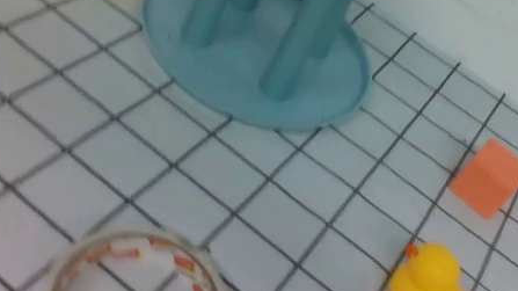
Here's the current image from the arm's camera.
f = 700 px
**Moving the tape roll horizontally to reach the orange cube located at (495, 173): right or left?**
right

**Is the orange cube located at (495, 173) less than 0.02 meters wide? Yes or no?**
no

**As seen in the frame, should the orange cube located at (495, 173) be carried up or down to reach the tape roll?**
down

